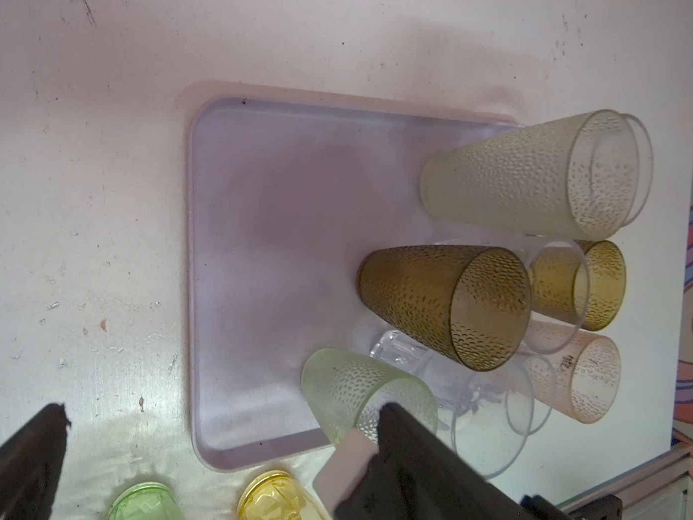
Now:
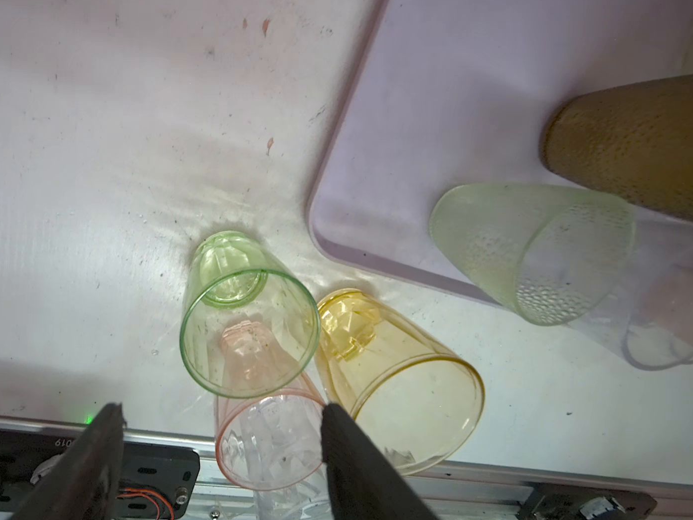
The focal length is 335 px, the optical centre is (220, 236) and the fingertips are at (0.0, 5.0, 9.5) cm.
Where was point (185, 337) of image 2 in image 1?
out of view
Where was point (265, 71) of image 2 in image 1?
[115, 354]
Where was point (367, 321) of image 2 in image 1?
[288, 494]
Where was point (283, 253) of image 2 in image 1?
[189, 478]
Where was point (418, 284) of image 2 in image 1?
[312, 450]
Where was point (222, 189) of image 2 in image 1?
[112, 458]
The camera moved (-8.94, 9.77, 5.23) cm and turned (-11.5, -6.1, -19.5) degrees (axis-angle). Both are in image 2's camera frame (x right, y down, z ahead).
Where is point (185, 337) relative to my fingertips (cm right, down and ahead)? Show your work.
In image 1: out of view, so can't triangulate
Depth by eye: about 18.5 cm
Right of the camera: about -1.9 cm
Down from the camera: about 5.2 cm
Offset = (right, down, depth) - fingertips = (-1.9, 5.2, 18.5) - (0.0, 5.0, 9.5) = (-1.9, 0.2, 9.0) cm
Between the fingers? no
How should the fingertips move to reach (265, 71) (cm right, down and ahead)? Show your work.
In image 1: (115, 354)
Lens distortion: small, but non-square pixels can throw off triangulation
Depth by eye: about 20.2 cm
Right of the camera: about 2.8 cm
Down from the camera: about -9.3 cm
Offset = (right, down, depth) - fingertips = (2.8, -9.3, 20.2) - (0.0, 5.0, 9.5) = (2.8, -14.3, 10.7) cm
Between the fingers? no
